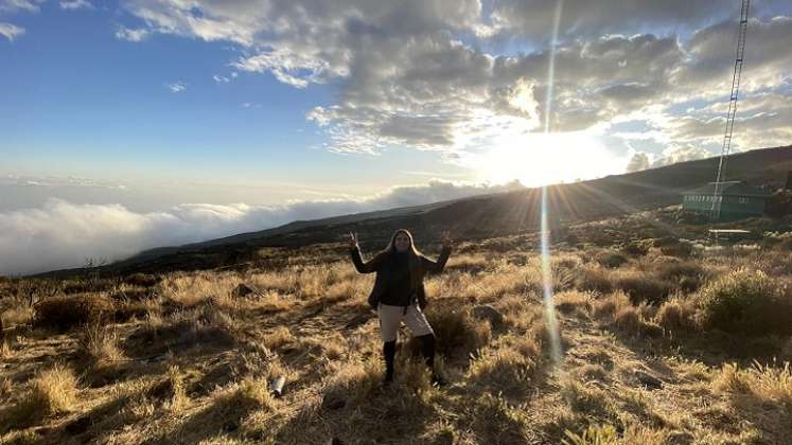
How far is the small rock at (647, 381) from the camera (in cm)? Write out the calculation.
Edges: (634, 373), (662, 386)
Physical size ~ 40.6 cm
Size in pixels = sqrt((662 - 634)**2 + (386 - 373)**2) = 31 px
Focal length ~ 410 px
Depth = focal length * physical size / size in pixels = 410 * 40.6 / 31 = 537.0 cm
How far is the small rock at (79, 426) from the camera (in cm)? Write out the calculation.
Edges: (65, 432), (91, 419)
Physical size ~ 34.8 cm
Size in pixels = sqrt((91 - 65)**2 + (432 - 419)**2) = 29 px
Depth = focal length * physical size / size in pixels = 410 * 34.8 / 29 = 492.0 cm
